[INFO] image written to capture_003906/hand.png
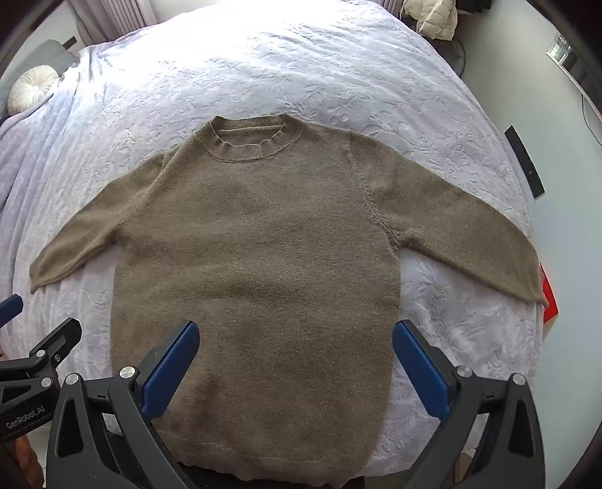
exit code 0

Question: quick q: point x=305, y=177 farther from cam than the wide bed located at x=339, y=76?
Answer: no

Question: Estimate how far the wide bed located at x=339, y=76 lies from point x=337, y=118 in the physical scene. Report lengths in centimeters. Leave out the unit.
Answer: 15.6

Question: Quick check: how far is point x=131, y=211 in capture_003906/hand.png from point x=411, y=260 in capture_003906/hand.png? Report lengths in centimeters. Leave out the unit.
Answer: 36.6

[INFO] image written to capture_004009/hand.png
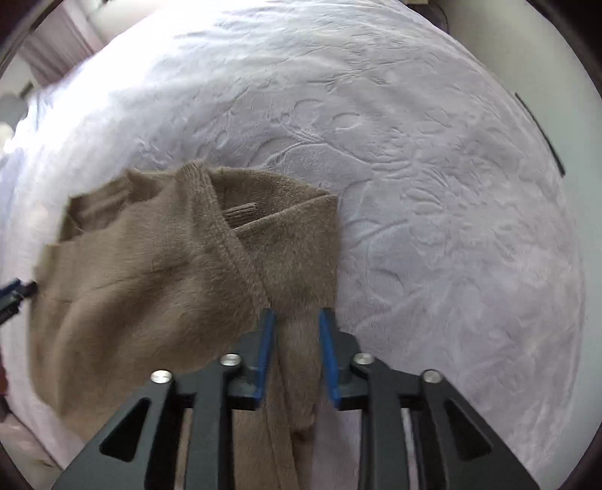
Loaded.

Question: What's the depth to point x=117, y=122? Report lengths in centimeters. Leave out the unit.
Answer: 21.3

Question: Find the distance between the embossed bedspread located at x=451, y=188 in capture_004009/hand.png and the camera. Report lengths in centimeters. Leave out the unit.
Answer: 13.9

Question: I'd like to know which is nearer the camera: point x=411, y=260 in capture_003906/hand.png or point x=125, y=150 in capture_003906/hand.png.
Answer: point x=411, y=260 in capture_003906/hand.png

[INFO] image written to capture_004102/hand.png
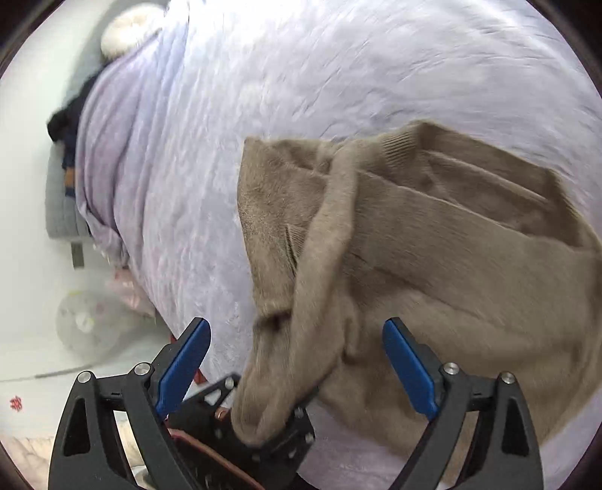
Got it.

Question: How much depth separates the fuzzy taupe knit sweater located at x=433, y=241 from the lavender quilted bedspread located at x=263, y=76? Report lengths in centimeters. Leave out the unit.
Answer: 11.7

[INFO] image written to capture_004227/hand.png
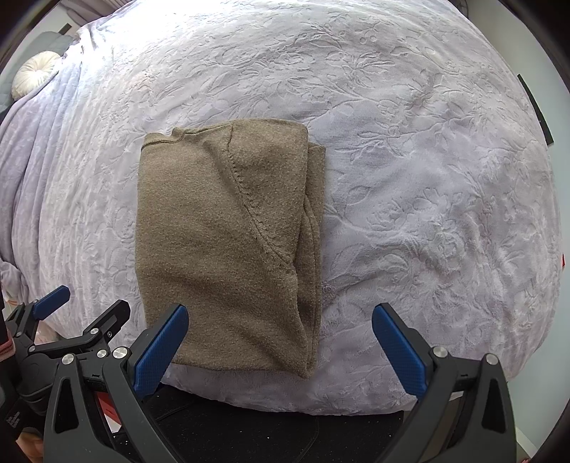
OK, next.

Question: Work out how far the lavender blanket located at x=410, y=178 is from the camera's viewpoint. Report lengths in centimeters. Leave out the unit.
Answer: 20.4

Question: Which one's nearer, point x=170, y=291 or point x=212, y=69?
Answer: point x=170, y=291

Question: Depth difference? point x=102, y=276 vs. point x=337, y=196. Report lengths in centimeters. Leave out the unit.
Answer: 6.3

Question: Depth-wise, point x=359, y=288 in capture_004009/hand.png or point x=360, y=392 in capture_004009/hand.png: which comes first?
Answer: point x=360, y=392 in capture_004009/hand.png

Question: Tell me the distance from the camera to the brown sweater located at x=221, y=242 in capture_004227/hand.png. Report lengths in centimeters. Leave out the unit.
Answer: 19.3

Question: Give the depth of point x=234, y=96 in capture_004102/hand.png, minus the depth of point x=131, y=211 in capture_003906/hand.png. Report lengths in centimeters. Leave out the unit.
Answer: 4.1

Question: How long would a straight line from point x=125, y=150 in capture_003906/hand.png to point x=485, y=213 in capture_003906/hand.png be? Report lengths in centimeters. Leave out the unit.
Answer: 61.4

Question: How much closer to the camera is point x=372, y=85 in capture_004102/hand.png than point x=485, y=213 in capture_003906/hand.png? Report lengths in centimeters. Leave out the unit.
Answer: 6.4

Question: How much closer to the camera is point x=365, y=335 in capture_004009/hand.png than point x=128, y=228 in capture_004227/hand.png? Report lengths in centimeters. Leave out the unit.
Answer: 14.3

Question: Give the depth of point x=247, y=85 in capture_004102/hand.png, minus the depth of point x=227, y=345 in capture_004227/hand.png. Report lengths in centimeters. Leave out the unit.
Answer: 9.2

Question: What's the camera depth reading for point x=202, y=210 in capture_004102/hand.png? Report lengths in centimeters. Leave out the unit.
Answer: 38.6

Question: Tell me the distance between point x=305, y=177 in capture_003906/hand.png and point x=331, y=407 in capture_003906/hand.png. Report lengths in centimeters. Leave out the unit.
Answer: 25.4

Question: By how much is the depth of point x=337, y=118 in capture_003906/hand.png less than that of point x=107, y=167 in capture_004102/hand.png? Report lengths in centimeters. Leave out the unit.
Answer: 28.8

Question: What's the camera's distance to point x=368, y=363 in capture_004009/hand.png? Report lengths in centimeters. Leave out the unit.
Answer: 7.6

